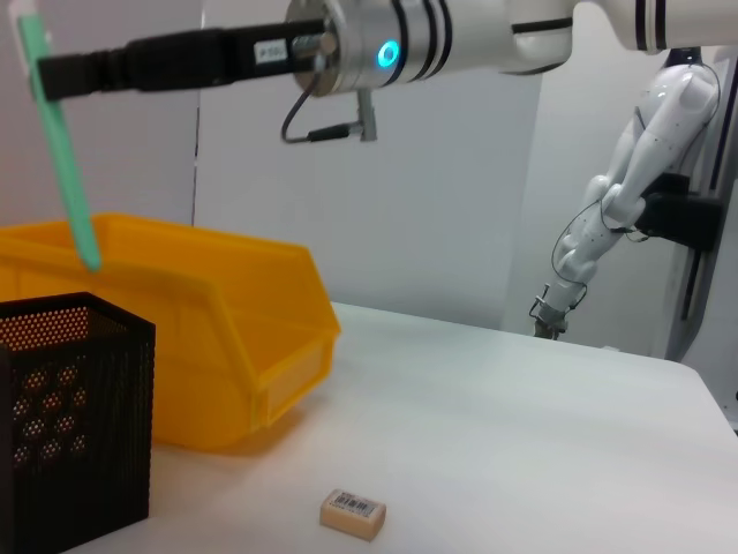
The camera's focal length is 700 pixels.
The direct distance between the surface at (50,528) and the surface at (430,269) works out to 23in.
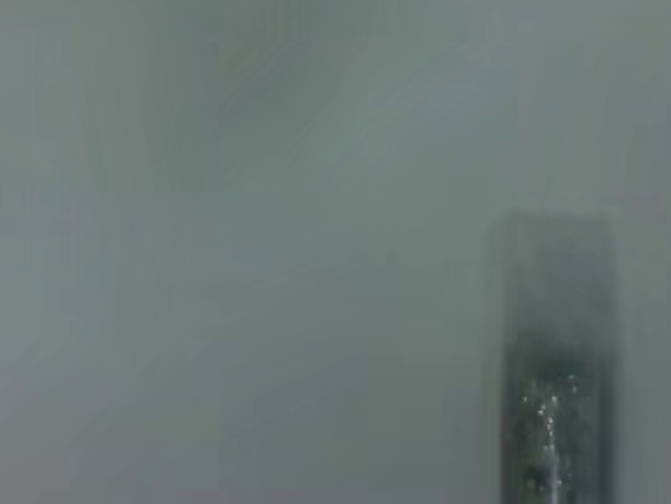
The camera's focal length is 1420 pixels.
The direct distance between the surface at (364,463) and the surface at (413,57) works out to 2in.
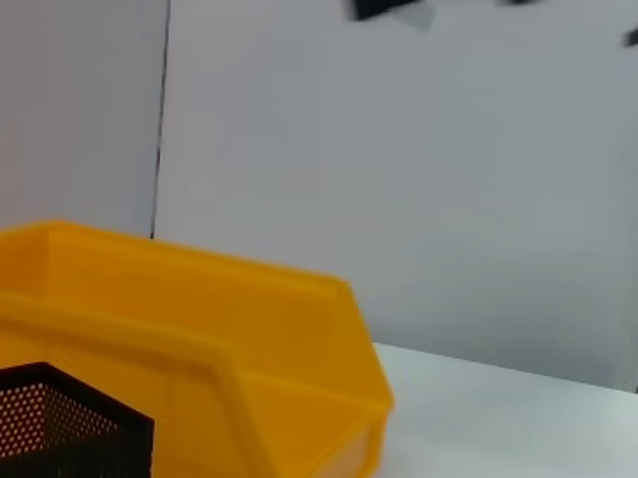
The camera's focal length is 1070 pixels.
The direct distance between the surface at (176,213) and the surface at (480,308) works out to 10in.
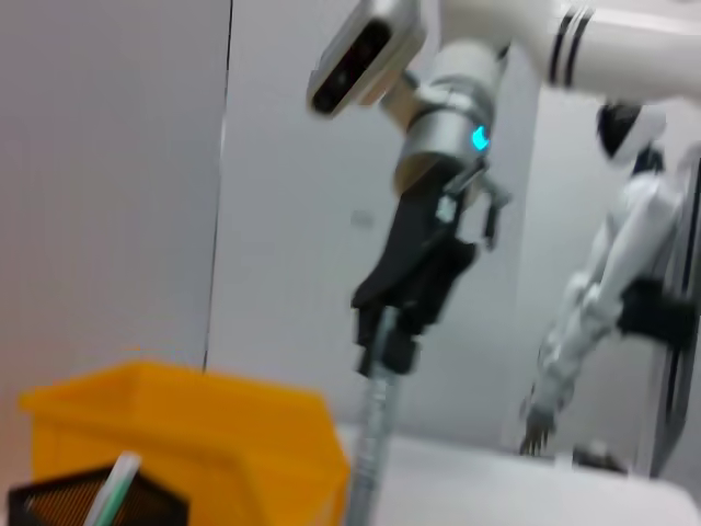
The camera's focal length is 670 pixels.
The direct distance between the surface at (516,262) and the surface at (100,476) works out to 22in.
